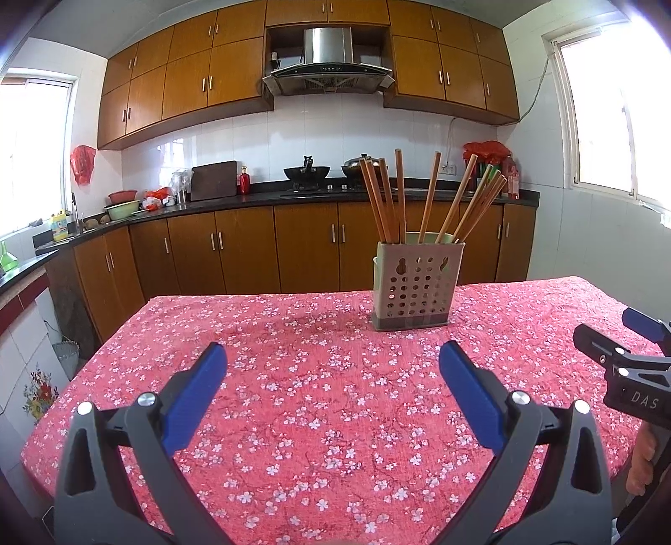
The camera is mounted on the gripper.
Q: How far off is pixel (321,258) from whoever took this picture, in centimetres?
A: The z-distance from the camera to pixel (321,258) is 159.5 centimetres.
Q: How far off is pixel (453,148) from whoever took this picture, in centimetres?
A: The z-distance from the camera to pixel (453,148) is 190.0 centimetres.
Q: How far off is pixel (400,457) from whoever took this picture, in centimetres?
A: The z-distance from the camera to pixel (400,457) is 18.9 centimetres.
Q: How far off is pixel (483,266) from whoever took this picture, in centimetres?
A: The z-distance from the camera to pixel (483,266) is 166.9 centimetres.
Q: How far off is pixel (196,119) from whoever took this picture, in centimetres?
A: The z-distance from the camera to pixel (196,119) is 158.2 centimetres.
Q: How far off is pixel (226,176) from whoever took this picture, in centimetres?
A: The z-distance from the camera to pixel (226,176) is 185.7 centimetres.
